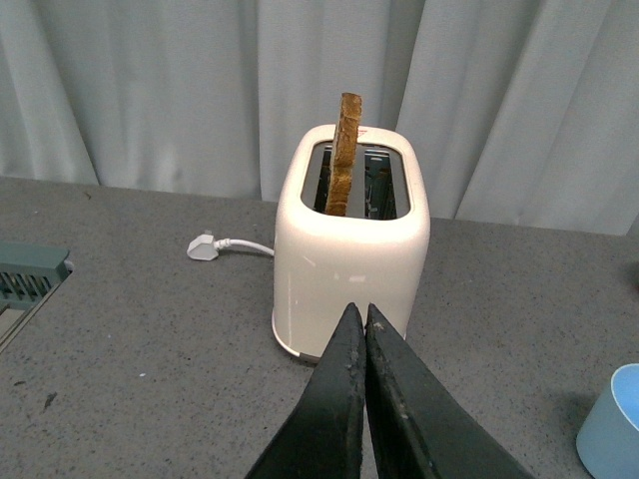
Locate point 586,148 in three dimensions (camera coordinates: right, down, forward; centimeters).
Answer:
(36.0, -13.1, 53.1)

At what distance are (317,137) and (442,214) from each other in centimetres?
28.9

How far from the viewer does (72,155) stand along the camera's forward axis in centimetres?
61.8

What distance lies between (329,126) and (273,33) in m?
0.155

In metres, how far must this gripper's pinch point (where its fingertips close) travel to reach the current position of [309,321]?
0.251

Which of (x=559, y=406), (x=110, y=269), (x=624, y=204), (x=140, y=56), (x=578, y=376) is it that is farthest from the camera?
(x=624, y=204)

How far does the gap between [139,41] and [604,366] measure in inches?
26.53

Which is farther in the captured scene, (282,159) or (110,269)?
(282,159)

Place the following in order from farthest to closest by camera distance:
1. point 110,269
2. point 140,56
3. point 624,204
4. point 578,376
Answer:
point 624,204 → point 140,56 → point 110,269 → point 578,376

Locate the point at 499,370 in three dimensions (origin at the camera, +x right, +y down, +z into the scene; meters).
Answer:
(0.182, 0.126, 0.399)

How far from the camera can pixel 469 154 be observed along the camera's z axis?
0.562 meters

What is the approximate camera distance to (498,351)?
16.48 inches

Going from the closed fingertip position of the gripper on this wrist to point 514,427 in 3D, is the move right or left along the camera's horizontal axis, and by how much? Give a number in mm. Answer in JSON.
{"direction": "right", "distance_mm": 165}

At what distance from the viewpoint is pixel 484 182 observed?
56.8 cm

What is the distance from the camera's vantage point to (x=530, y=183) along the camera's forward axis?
56.3cm

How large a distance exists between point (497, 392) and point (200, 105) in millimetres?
511

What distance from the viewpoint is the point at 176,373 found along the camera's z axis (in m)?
0.376

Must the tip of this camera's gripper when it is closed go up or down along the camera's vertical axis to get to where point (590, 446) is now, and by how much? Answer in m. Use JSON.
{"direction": "down", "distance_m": 0.140}

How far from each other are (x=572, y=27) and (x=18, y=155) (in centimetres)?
80.4

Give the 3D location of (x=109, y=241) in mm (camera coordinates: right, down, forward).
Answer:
(-282, -5, 533)

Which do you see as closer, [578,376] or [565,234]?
[578,376]

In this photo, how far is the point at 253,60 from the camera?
0.530 metres

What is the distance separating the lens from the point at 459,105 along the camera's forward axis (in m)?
0.523

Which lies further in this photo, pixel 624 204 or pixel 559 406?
pixel 624 204

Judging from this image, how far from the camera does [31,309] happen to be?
0.429 meters

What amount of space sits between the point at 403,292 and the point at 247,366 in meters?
0.170

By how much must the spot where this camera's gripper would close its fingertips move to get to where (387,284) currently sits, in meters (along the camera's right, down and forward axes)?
(0.046, 0.010, 0.216)
